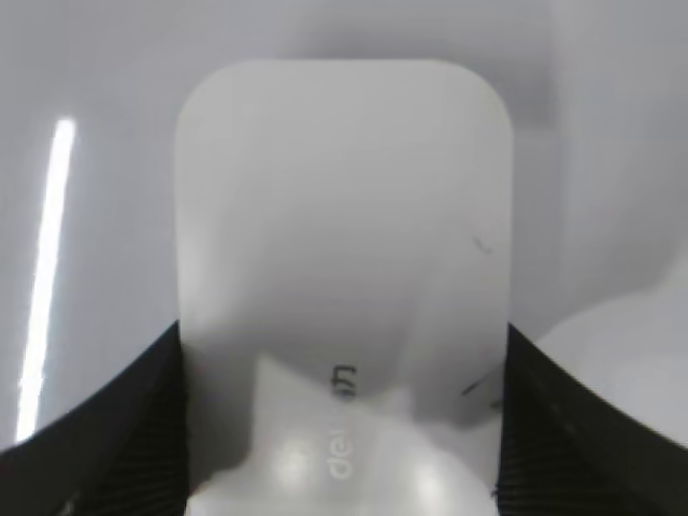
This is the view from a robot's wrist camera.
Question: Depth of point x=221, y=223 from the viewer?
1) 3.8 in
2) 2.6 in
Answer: 1)

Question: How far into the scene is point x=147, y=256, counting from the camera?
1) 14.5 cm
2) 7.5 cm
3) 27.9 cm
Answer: 1)

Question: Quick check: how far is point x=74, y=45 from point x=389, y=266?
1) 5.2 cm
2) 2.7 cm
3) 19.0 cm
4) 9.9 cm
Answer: 4)

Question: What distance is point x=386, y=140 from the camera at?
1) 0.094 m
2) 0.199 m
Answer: 1)

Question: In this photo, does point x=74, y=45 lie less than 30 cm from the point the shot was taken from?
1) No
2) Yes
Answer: 2)

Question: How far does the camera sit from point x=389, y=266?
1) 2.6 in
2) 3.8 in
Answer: 2)

